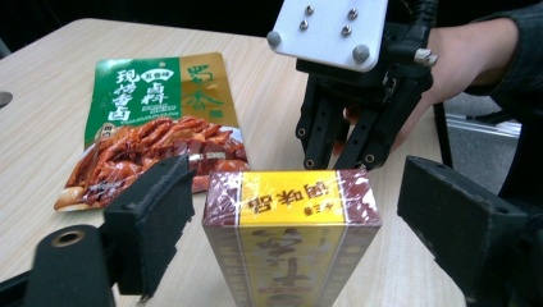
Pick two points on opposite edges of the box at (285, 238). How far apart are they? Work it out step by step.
Real span ≈ 4.6 cm
Edge pixels: (208, 238), (372, 238)
Span in the image = 372 − 208 = 164 px
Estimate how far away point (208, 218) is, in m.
0.075
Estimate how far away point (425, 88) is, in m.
0.170
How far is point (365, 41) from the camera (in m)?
0.129
